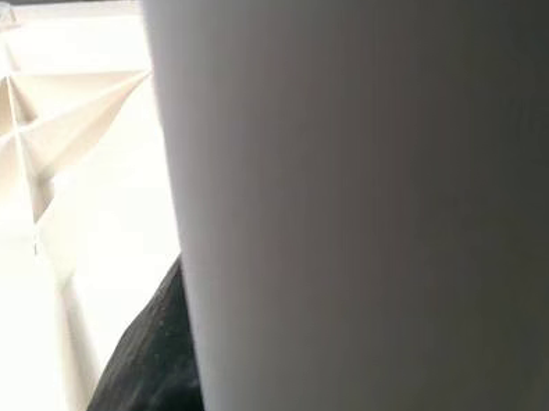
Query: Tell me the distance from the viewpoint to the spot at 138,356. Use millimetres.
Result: 69 mm, roughly.
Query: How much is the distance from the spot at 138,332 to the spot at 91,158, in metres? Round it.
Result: It comes to 0.23 m.
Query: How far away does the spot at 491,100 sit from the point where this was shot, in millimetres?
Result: Roughly 46 mm from the viewpoint.
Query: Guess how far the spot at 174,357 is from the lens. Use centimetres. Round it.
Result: 7 cm from the camera.
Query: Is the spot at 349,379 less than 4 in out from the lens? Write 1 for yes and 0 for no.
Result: 1
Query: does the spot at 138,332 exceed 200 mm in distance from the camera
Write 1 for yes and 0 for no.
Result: 0
